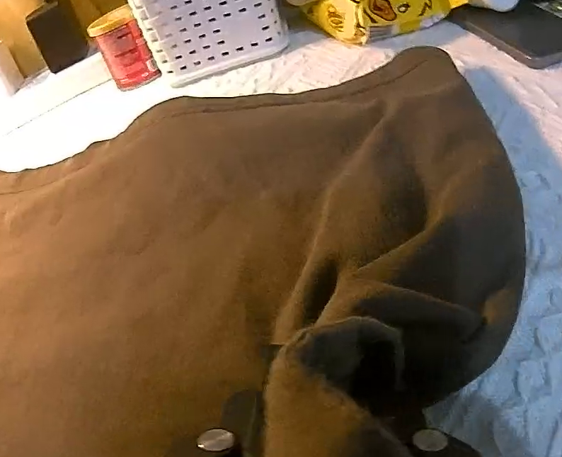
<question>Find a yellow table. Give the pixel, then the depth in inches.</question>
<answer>I don't see any yellow table in this image.</answer>
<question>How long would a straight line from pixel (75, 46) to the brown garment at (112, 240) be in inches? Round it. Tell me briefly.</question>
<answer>Best guess: 10 inches.</answer>
